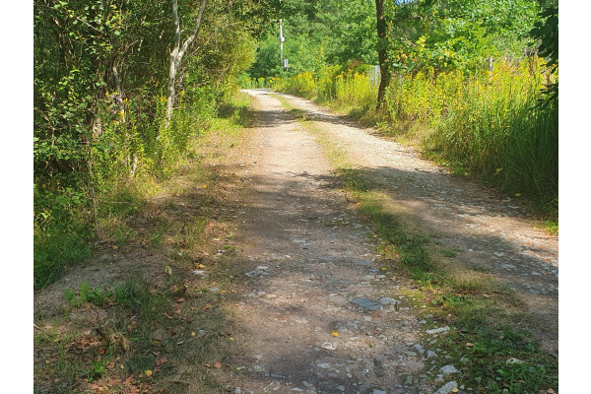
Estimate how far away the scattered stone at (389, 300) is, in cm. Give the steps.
Edge pixels: (379, 301), (398, 301)
Actual span ≈ 16.1 cm
Apparent span = 398 - 379 = 19 px
Focal length ≈ 500 px
Distance = focal length * actual span / apparent span = 500 * 16.1 / 19 = 423.7 cm
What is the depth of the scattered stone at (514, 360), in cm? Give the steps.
Edge pixels: (506, 360), (523, 361)
Actual span ≈ 11.1 cm
Apparent span = sqrt((523 - 506)^2 + (361 - 360)^2) = 17 px
Distance = focal length * actual span / apparent span = 500 * 11.1 / 17 = 326.5 cm
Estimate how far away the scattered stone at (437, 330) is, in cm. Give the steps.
Edge pixels: (426, 333), (449, 328)
Actual span ≈ 17.5 cm
Apparent span = sqrt((449 - 426)^2 + (333 - 328)^2) = 24 px
Distance = focal length * actual span / apparent span = 500 * 17.5 / 24 = 364.6 cm
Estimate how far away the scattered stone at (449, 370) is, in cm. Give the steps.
Edge pixels: (439, 371), (457, 368)
Actual span ≈ 11.7 cm
Apparent span = sqrt((457 - 439)^2 + (371 - 368)^2) = 18 px
Distance = focal length * actual span / apparent span = 500 * 11.7 / 18 = 325.0 cm
